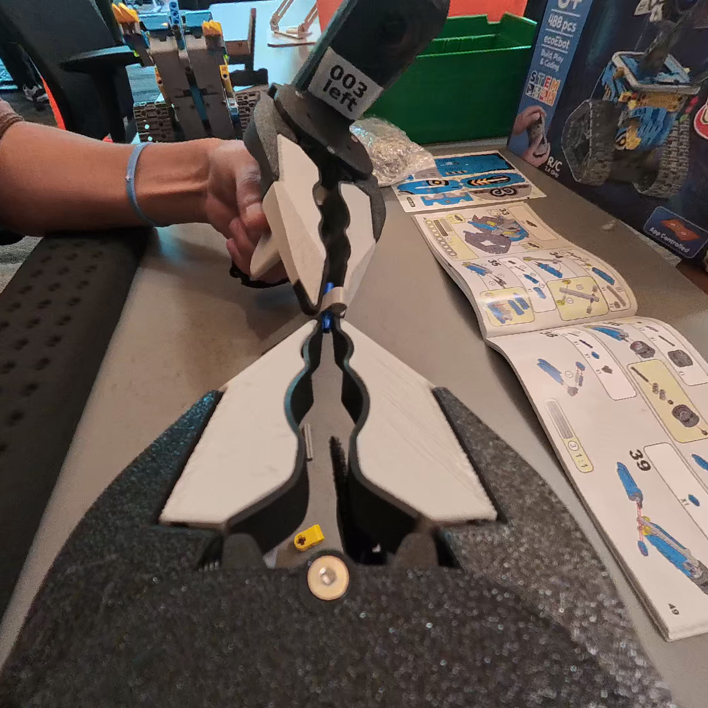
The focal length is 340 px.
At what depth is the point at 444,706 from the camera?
4.0 centimetres

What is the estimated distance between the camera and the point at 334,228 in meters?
0.195

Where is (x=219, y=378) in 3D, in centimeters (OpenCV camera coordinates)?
(-10.2, 1.8, 24.8)

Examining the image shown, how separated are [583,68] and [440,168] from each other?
0.158 meters

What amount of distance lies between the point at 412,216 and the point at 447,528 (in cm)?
37.5

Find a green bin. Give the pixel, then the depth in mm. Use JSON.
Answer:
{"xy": [454, 77], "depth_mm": 442}

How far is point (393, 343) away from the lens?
27.4 cm

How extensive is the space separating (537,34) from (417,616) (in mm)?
560

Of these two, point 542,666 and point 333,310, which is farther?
point 333,310

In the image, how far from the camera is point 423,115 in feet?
1.552

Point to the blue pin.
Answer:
[326, 320]

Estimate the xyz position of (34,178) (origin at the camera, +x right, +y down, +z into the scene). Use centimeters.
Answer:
(-28.6, -15.6, 28.9)

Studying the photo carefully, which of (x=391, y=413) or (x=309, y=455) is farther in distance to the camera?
(x=309, y=455)

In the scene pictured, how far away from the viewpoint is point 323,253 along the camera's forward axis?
6.09 inches

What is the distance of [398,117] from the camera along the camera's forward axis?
0.468m

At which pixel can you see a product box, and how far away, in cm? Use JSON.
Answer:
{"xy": [631, 104], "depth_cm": 34.0}

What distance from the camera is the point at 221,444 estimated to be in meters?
0.076

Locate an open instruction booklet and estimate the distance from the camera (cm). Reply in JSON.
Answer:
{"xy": [587, 392], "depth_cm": 23.7}

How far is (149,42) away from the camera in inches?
11.93

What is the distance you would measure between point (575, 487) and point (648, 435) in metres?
0.061

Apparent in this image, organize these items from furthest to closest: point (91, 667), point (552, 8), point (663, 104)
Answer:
point (552, 8) > point (663, 104) > point (91, 667)
